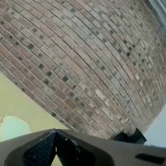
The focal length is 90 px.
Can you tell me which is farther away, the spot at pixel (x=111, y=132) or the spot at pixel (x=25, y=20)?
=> spot at pixel (x=111, y=132)
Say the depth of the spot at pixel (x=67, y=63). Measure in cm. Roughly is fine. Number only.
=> 72
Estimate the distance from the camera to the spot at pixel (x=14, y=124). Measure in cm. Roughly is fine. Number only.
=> 22
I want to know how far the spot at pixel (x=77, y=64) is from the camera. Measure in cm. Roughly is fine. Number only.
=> 74
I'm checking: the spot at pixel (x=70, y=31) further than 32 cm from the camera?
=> Yes
